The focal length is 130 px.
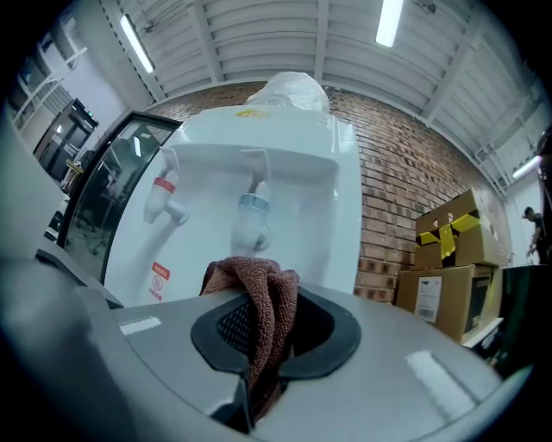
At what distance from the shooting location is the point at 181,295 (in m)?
0.11

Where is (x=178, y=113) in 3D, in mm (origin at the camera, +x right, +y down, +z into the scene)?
(-1149, -1205, 1038)

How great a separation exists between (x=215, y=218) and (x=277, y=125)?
0.14 metres

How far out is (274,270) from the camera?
81 mm

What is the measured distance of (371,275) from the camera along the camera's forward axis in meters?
0.45

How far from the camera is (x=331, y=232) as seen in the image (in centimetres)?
10.4

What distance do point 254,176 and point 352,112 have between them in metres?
1.28

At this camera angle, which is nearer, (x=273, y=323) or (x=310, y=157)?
(x=273, y=323)

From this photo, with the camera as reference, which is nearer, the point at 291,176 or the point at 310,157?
the point at 310,157

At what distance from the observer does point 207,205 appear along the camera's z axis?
0.15 meters

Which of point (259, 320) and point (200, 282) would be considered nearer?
point (259, 320)

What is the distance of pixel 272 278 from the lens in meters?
0.08

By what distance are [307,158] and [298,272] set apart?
4.53 inches

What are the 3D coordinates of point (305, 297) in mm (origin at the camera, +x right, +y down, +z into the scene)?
(17, 48, 70)

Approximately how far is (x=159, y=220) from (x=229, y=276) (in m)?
0.14

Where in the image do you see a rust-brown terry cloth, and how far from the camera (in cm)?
(261, 304), 6.6 cm

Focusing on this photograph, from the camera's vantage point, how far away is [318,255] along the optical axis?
0.11 meters

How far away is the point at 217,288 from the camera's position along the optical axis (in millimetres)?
91
